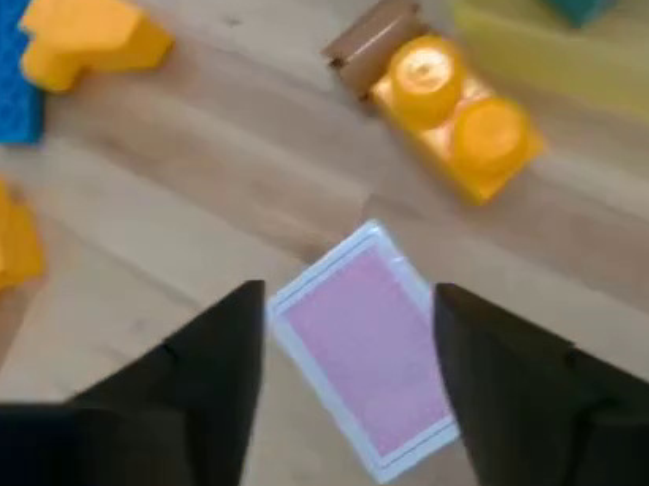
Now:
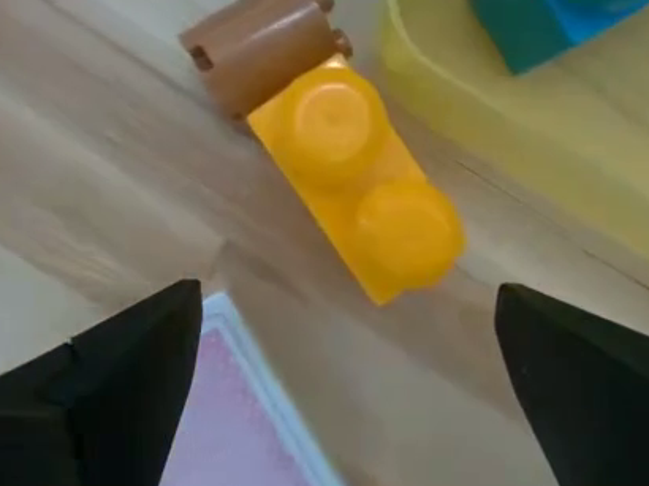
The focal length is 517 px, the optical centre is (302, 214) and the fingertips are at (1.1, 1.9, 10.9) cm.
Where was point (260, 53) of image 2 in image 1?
[376, 49]
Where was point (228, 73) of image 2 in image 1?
[356, 67]
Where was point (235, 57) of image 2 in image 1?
[359, 56]
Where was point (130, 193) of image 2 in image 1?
[301, 171]
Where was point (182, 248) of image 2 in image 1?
[340, 202]
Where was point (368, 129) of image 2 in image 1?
[450, 70]
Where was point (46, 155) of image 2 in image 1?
[246, 156]
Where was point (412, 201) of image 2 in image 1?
[490, 109]
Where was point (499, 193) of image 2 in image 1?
[592, 125]
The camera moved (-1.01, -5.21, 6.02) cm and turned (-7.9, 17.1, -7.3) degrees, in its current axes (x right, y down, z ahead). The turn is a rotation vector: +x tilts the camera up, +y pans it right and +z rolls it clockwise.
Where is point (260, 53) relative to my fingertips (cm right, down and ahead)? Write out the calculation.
Match in image 1: (376, 49)
Lens distortion: small
With the camera's turn undone = (376, 49) rotated by (7.9, -17.1, 7.3) degrees = (247, -32)
Disparity in y = -32 - 53 = -85 px
Pixels from centre = -32 - 214 = -246 px
Depth = (focal length · move down - pixels from centre · move ahead) / disparity = (517 · (-5.21) - (-246) · 6.02) / (-85) = (-2693.57 - (-1480.92)) / (-85) = -1212.65 / (-85) = 14.3 cm
Right of the camera = (x - centre x) · depth / focal length = (260 - 302) · 14.3 / 517 = -1.2 cm
Down from the camera = (y - centre y) · depth / focal length = (53 - 214) · 14.3 / 517 = -4.5 cm
From the fingertips = (right, down, depth) - fingertips = (-1.2, -4.5, 14.3) - (1.1, 1.9, 10.9) = (-2.3, -6.4, 3.4) cm
Would the fingertips close on that exact spot? no
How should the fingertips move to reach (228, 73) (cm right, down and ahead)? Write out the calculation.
Match in image 1: (356, 67)
Lens distortion: small
With the camera's turn undone = (356, 67) rotated by (7.9, -17.1, 7.3) degrees = (224, -17)
Disparity in y = -17 - 73 = -90 px
Pixels from centre = -17 - 214 = -231 px
Depth = (focal length · move down - pixels from centre · move ahead) / disparity = (517 · (-5.21) - (-231) · 6.02) / (-90) = (-2693.57 - (-1390.62)) / (-90) = -1302.95 / (-90) = 14.5 cm
Right of the camera = (x - centre x) · depth / focal length = (228 - 302) · 14.5 / 517 = -2.1 cm
Down from the camera = (y - centre y) · depth / focal length = (73 - 214) · 14.5 / 517 = -4.0 cm
From the fingertips = (right, down, depth) - fingertips = (-2.1, -4.0, 14.5) - (1.1, 1.9, 10.9) = (-3.2, -5.9, 3.6) cm
Would the fingertips close on that exact spot? no
